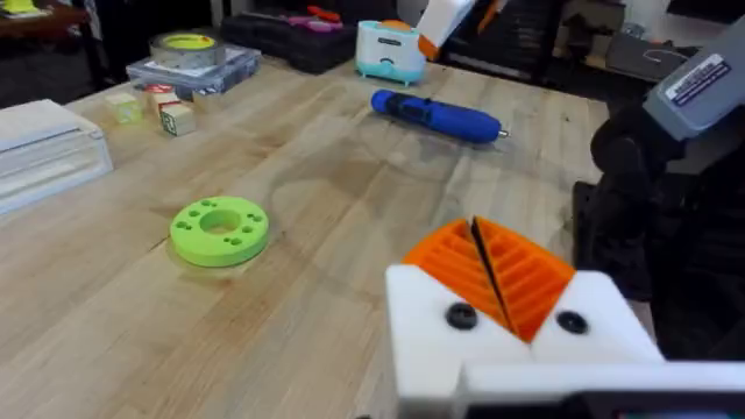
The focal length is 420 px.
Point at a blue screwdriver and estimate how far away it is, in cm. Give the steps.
Pixel: (469, 123)
Endpoints: (435, 129), (444, 103)
Size in pixels = √((444 − 435)² + (129 − 103)²) = 28 px
Actual size ≈ 4.2 cm
Depth = focal length × actual size / size in pixels = 420 × 4.2 / 28 = 63.0 cm
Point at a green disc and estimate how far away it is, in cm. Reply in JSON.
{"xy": [221, 226], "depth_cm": 42.3}
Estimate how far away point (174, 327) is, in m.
0.327
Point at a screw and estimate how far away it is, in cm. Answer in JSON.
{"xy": [461, 318], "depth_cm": 11.3}
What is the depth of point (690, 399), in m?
0.081
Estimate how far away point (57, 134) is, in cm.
44.9
